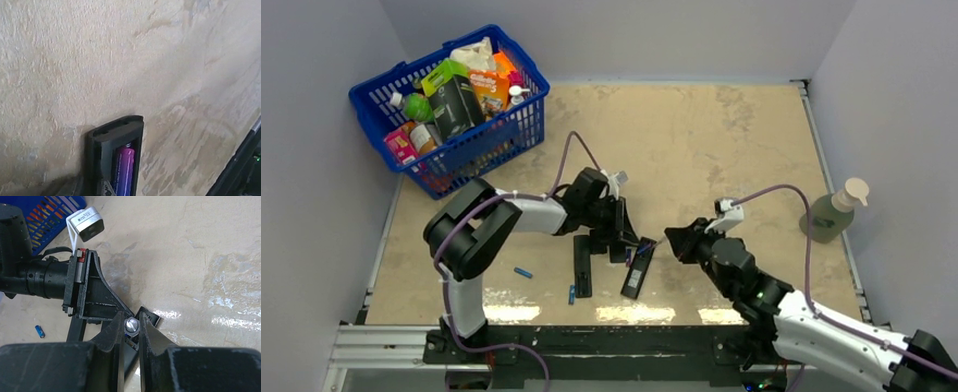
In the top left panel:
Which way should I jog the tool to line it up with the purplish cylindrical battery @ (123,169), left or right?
Looks like right.
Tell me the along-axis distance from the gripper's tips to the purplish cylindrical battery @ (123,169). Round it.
1 cm more.
